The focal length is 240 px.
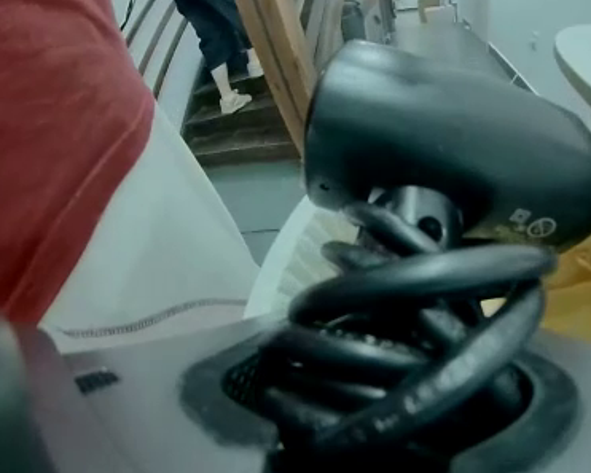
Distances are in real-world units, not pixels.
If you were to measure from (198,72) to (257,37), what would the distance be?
1.459 metres

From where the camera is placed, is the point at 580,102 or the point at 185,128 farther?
the point at 185,128

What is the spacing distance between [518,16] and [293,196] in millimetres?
1958

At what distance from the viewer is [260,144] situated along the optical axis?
1.400 meters

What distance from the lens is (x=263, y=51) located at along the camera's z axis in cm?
75.4

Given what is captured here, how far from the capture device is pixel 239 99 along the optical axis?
5.071 feet

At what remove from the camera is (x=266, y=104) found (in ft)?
4.555

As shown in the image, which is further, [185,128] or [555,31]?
[185,128]

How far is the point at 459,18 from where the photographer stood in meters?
2.059

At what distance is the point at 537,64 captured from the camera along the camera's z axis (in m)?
0.679

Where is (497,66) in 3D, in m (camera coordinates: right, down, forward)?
(1.596, -1.404, 1.179)

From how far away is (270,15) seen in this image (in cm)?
63.2

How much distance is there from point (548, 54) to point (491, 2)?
4.372 feet

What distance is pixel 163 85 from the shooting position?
5.216 feet

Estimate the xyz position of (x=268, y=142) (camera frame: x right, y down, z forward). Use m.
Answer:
(-0.177, -0.541, 1.373)

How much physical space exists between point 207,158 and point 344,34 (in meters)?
1.385

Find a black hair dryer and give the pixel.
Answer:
(446, 152)
